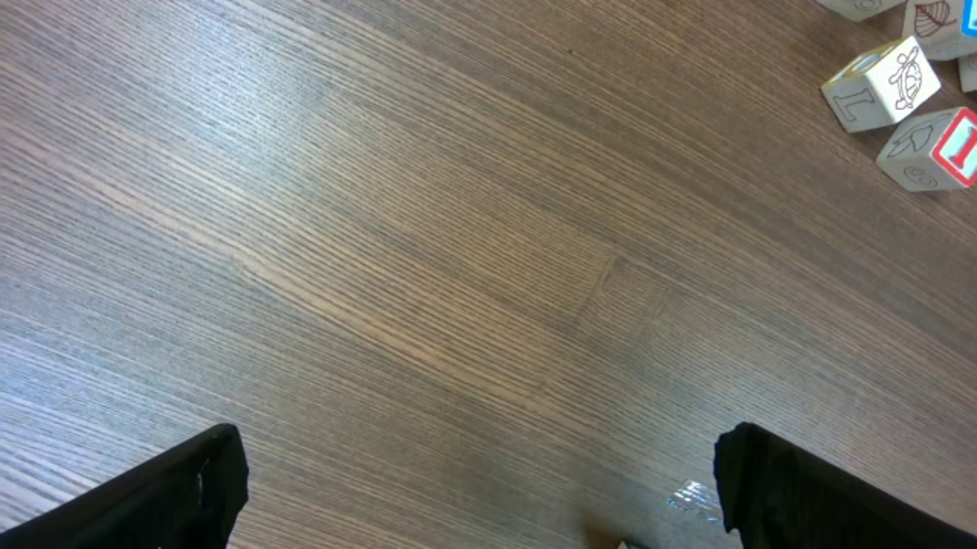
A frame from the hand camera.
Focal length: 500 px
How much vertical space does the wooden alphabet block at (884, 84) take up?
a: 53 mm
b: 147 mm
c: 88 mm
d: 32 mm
d
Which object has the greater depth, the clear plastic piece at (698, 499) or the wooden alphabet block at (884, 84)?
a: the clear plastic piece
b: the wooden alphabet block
a
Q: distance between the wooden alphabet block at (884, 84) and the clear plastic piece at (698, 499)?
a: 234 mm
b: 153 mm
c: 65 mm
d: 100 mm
a
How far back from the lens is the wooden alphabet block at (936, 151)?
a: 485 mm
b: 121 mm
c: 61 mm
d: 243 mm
d
